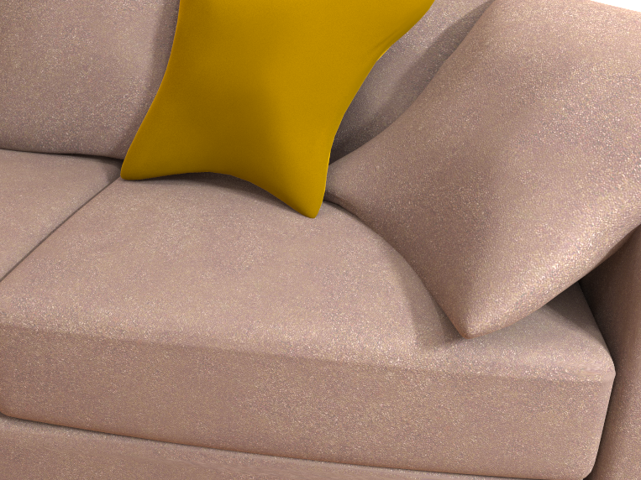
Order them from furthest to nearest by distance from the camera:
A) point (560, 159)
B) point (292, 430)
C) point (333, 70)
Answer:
1. point (333, 70)
2. point (292, 430)
3. point (560, 159)

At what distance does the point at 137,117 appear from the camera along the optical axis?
1768 mm

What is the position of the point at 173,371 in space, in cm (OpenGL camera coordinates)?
(-24, -21, -119)

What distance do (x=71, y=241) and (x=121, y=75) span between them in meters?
0.53

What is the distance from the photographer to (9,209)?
1.51m

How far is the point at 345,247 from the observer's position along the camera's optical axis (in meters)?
1.37

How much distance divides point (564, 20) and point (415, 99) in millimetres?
388

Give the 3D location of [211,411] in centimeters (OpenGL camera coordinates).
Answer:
(-18, -28, -122)

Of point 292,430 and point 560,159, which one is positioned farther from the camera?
point 292,430

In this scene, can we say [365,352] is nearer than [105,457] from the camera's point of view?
Yes

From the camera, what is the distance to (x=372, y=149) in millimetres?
1499

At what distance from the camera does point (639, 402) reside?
1.14m

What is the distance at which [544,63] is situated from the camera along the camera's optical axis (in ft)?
4.07

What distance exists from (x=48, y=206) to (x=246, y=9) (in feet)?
1.93

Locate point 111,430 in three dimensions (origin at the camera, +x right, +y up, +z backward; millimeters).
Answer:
(-356, -324, -1264)

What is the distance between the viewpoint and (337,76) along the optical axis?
1.49 m

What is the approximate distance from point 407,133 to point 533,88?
0.28 metres

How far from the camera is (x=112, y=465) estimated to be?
1302 mm

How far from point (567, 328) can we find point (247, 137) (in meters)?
0.72

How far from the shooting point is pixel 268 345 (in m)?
1.16

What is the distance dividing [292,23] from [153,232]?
498mm

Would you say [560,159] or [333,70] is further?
[333,70]

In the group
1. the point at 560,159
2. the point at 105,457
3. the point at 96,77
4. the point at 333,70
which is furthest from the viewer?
the point at 96,77
